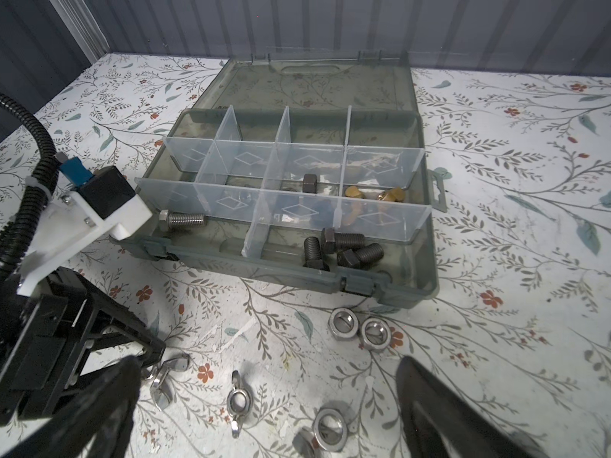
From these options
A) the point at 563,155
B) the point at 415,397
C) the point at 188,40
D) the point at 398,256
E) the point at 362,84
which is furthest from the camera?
the point at 188,40

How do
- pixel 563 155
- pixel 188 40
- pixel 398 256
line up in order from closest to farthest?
1. pixel 398 256
2. pixel 563 155
3. pixel 188 40

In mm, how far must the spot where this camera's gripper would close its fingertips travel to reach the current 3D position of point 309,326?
147

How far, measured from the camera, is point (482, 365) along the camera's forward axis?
0.222 m

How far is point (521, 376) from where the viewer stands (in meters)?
0.218

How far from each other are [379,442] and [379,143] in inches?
11.20

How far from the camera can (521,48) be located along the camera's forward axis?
0.413 metres

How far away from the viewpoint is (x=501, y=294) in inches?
9.82

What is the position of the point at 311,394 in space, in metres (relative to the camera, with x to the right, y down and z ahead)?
(0.003, 0.123, 0.210)

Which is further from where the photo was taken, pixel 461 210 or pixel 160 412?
pixel 461 210

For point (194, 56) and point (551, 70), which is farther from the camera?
point (194, 56)

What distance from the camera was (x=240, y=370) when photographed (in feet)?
0.715

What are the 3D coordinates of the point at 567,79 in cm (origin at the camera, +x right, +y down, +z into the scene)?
(33.8, -18.4, 38.8)

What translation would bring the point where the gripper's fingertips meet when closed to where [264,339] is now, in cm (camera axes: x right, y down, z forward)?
(-2.3, 4.5, 13.6)

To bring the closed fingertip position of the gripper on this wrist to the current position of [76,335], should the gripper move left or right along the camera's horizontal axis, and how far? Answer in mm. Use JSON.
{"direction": "left", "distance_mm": 126}

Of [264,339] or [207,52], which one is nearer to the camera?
[264,339]

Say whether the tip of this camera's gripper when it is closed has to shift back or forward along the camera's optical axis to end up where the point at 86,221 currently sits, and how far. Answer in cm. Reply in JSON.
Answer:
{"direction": "forward", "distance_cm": 4.7}

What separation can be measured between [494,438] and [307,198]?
0.189m

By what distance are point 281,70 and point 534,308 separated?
1.481ft

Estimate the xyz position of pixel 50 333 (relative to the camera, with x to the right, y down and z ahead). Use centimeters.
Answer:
(-14.7, 5.7, 13.0)

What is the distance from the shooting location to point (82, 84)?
0.481 metres

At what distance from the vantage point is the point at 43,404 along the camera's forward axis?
0.424ft

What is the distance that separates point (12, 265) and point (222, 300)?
0.160 m

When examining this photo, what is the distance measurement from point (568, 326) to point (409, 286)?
0.115 m

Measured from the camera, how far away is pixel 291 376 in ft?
0.709

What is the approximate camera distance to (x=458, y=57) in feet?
1.441

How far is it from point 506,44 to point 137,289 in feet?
1.916
